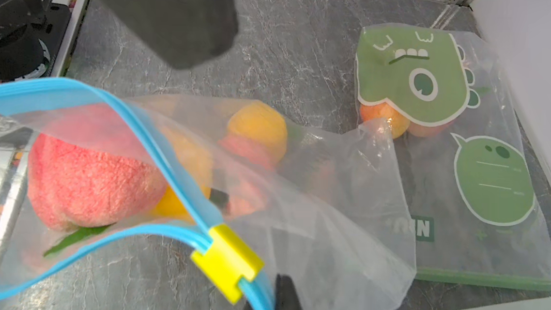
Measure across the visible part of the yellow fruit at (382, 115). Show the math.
Real span ≈ 6.5 cm
Edges: (361, 104), (406, 129)
Span in the image = √((406 - 361)² + (129 - 104)²) = 51 px
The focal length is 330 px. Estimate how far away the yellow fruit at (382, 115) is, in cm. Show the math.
Distance = focal length · real span / span in the image = 330 · 6.5 / 51 = 42.1 cm
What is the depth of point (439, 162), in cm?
46.4
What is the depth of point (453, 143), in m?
0.429
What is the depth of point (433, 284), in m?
0.389
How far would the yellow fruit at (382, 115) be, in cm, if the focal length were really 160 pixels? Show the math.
Distance = focal length · real span / span in the image = 160 · 6.5 / 51 = 20.4 cm
